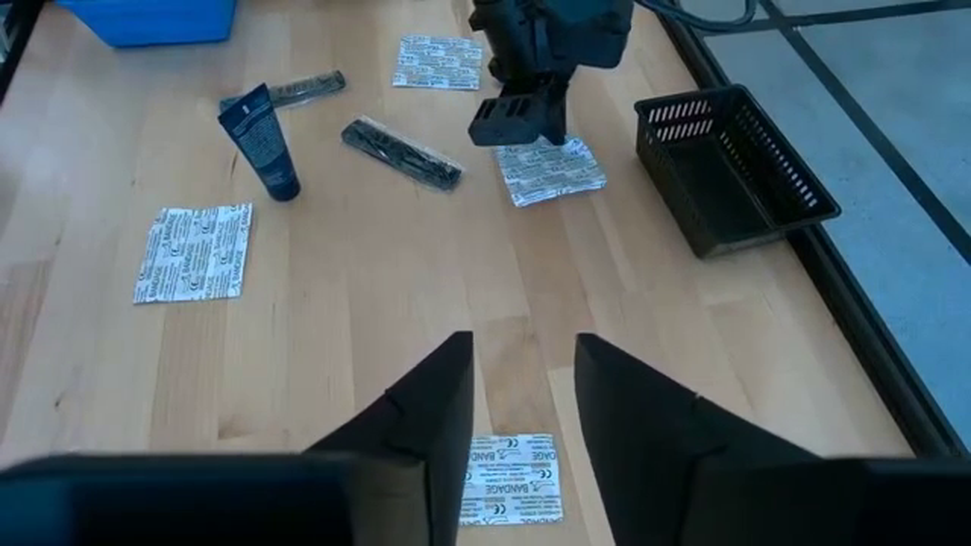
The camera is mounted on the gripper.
The planar move that aligns the end effector with the dark blue tube is 18.6 centimetres left and 3.2 centimetres up.
Along the gripper's pointing direction, the dark blue tube lies ahead of the fingertips by 28.6 centimetres.
